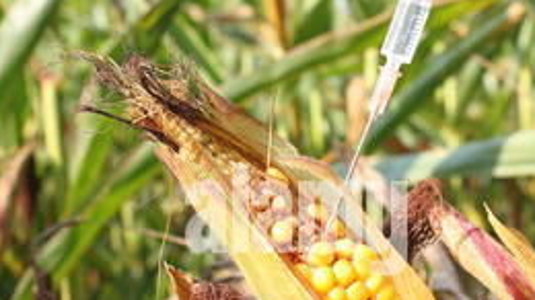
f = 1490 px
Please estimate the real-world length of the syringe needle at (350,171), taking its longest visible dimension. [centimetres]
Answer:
I make the syringe needle at (350,171) about 4.2 centimetres.
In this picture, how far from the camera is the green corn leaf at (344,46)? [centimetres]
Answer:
93.7 centimetres from the camera.
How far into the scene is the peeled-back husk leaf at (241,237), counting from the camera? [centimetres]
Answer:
The depth is 51.5 centimetres.
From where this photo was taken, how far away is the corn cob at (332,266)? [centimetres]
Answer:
53.2 centimetres or so.
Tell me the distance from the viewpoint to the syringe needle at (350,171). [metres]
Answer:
Somewhere near 0.490 metres.
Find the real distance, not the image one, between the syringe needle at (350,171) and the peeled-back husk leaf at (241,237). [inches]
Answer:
Best guess: 2.0 inches.
